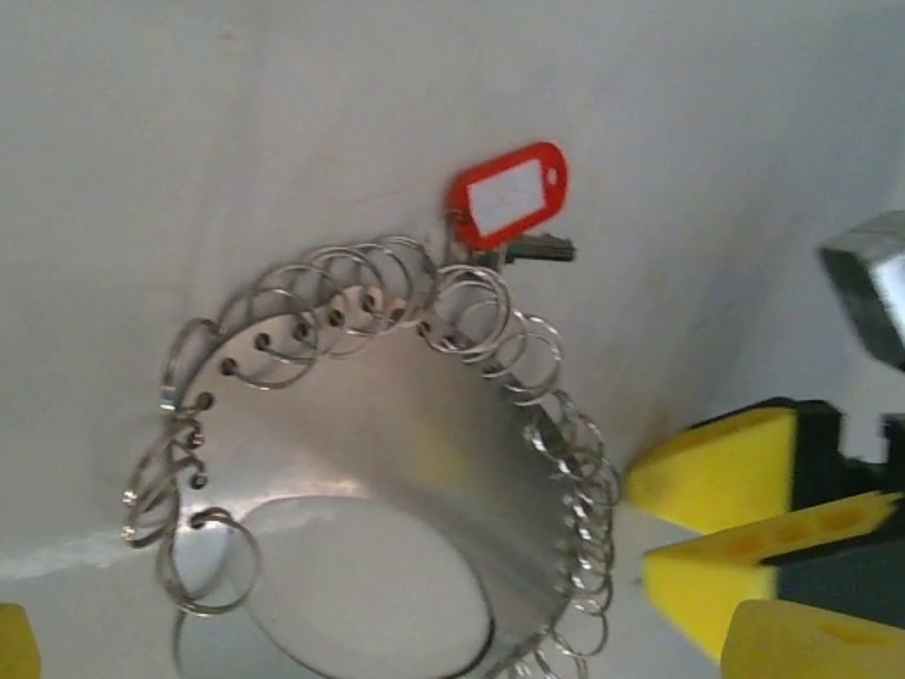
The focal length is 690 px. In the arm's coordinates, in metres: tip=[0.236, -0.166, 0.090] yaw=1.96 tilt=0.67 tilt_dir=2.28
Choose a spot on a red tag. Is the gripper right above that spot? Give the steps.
Red tag: at (513, 192)
Where the gripper would land: (173, 474)
Error right in the image ≈ 0.097 m
Error up in the image ≈ 0.060 m
Image right, in the arm's axes = (cos(yaw), sin(yaw)) = (cos(1.96), sin(1.96)) = (-0.379, 0.925)
Image up, in the arm's axes = (-sin(yaw), cos(yaw)) = (-0.925, -0.379)
Move = error right * image right + error up * image up = 0.097 * (-0.379, 0.925) + 0.060 * (-0.925, -0.379) = (-0.092, 0.067) m
New position = tip + move = (0.236, -0.166) + (-0.092, 0.067) = (0.144, -0.099) m
Length of the move = sqrt((-0.092)^2 + 0.067^2) = 0.114 m
Lined up (within 0.02 m)? 0.114 >= 0.02, so no
